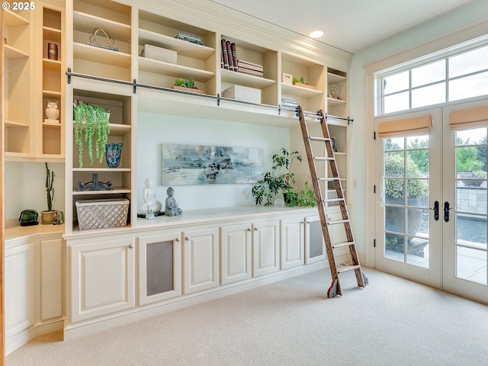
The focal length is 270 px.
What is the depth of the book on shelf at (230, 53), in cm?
302.9
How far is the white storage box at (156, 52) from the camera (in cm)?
268.2
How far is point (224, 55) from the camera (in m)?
2.992
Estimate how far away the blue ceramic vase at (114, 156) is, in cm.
251.4
